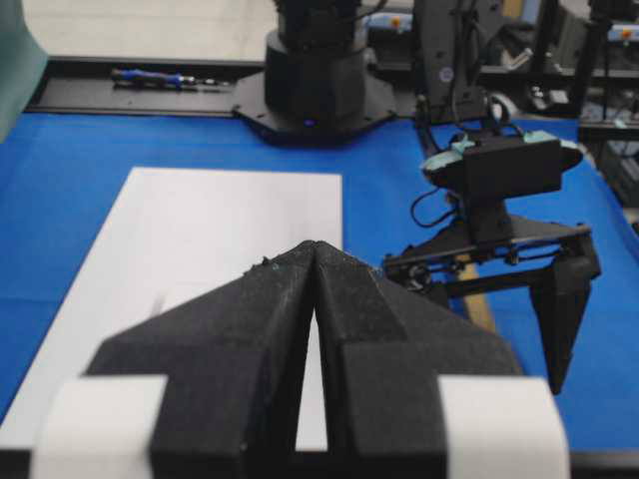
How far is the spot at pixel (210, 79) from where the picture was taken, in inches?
34.5 in
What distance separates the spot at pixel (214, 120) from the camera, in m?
0.768 m
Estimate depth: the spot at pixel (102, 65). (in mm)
887 mm
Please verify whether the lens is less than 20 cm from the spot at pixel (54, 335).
yes
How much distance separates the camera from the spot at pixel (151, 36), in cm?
297.8 cm
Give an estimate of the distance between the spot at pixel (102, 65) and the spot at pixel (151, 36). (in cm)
225.1 cm
